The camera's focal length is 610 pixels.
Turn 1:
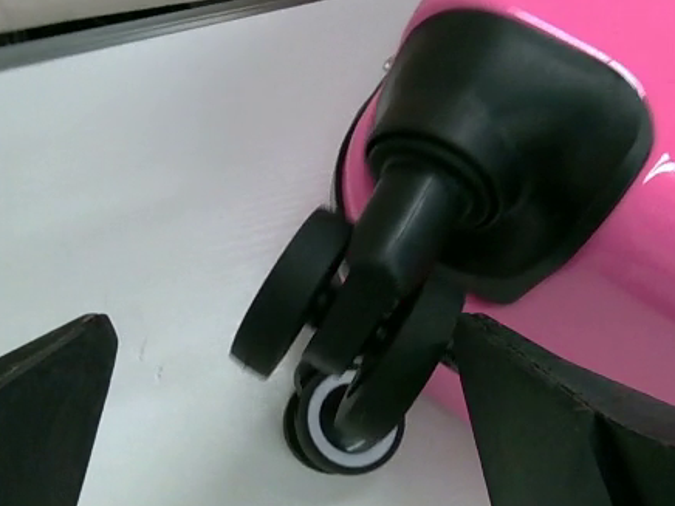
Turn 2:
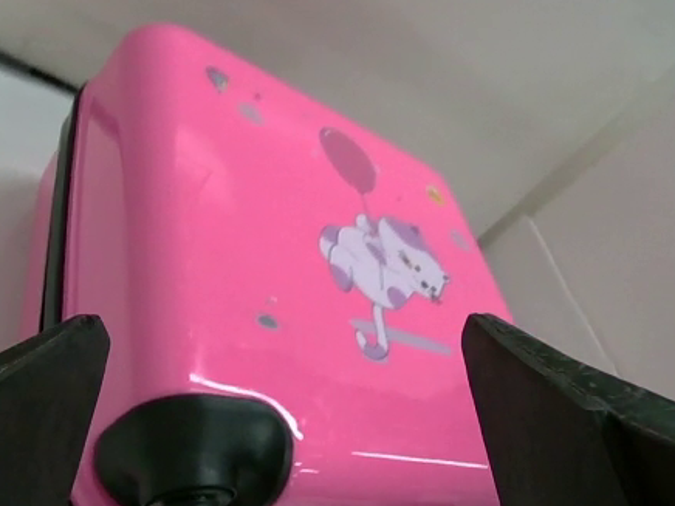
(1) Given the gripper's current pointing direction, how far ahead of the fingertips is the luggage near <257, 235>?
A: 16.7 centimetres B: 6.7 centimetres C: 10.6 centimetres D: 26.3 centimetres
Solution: A
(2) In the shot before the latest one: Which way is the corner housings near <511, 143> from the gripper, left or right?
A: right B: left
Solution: A
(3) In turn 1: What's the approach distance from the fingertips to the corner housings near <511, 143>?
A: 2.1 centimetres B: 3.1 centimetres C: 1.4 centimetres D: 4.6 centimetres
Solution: D
